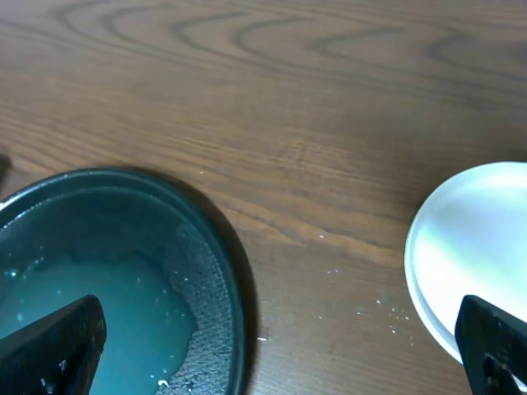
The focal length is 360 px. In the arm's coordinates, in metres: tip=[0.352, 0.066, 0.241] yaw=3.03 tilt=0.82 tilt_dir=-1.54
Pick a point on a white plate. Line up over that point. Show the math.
White plate: pixel (517, 237)
Where the gripper would land: (317, 335)
Offset right in the image ≈ 0.182 m
Offset up in the image ≈ 0.081 m
Image right, in the arm's axes = (cos(yaw), sin(yaw)) = (cos(3.03), sin(3.03)) = (-0.994, 0.111)
Image up, in the arm's axes = (-sin(yaw), cos(yaw)) = (-0.111, -0.994)
Move = offset right * image right + offset up * image up = 0.182 * (-0.994, 0.111) + 0.081 * (-0.111, -0.994) = (-0.190, -0.060) m
New position = tip + move = (0.352, 0.066) + (-0.190, -0.060) = (0.162, 0.006) m
Distance to move = sqrt((-0.190)^2 + (-0.060)^2) = 0.199 m
Lined up before moving (within 0.02 m)? 0.199 >= 0.02, so no
